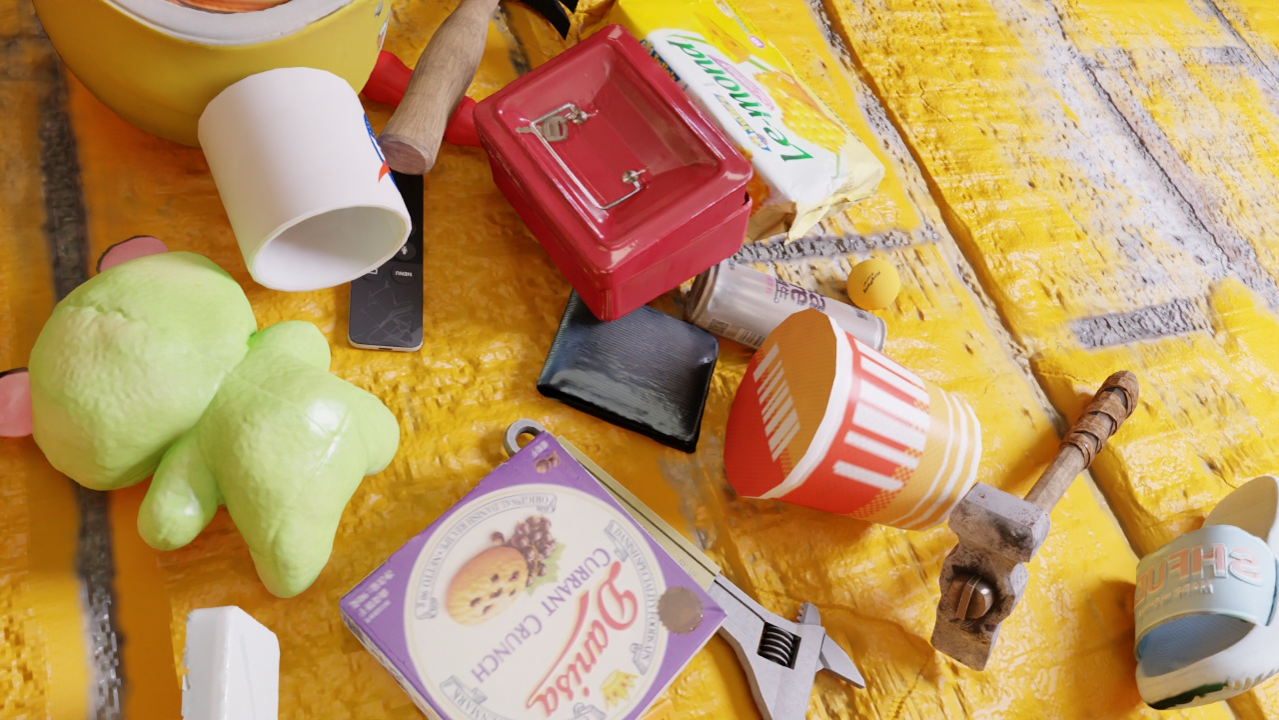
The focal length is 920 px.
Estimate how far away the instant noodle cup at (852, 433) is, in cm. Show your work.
Opposite edges: (732, 400), (982, 451)
True size ≈ 16.4 cm
Size in pixels = sqrt((982 - 732)^2 + (451 - 400)^2) = 255 px
Distance from the camera = focal length * true size / size in pixels = 920 * 16.4 / 255 = 59.2 cm
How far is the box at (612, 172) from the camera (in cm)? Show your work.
Opposite edges: (540, 65), (698, 274)
True size ≈ 17.4 cm
Size in pixels = sqrt((698 - 540)^2 + (274 - 65)^2) = 262 px
Distance from the camera = focal length * true size / size in pixels = 920 * 17.4 / 262 = 61.1 cm
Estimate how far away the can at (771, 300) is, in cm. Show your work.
Opposite edges: (695, 280), (882, 350)
True size ≈ 14.2 cm
Size in pixels = sqrt((882 - 695)^2 + (350 - 280)^2) = 200 px
Distance from the camera = focal length * true size / size in pixels = 920 * 14.2 / 200 = 65.3 cm
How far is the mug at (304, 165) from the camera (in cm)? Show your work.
Opposite edges: (264, 72), (344, 283)
True size ≈ 13.1 cm
Size in pixels = sqrt((344 - 264)^2 + (283 - 72)^2) = 226 px
Distance from the camera = focal length * true size / size in pixels = 920 * 13.1 / 226 = 53.3 cm
